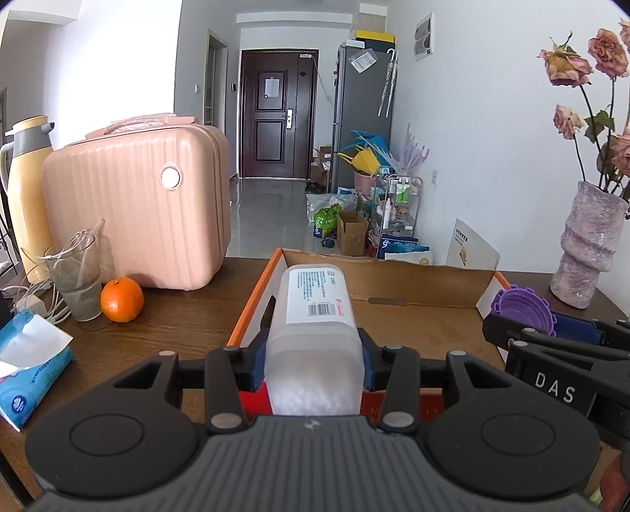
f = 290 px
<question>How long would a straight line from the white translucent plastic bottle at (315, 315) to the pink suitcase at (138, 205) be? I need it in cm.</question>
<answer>32.7 centimetres</answer>
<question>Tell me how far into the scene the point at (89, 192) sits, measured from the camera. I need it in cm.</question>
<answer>31.4 centimetres</answer>
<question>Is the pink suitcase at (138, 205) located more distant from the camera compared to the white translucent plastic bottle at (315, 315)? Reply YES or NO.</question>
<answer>YES</answer>
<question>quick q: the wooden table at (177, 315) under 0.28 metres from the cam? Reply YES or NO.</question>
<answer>NO</answer>
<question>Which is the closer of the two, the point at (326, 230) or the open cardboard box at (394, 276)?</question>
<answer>the open cardboard box at (394, 276)</answer>
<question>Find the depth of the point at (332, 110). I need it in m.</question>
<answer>4.078 metres</answer>
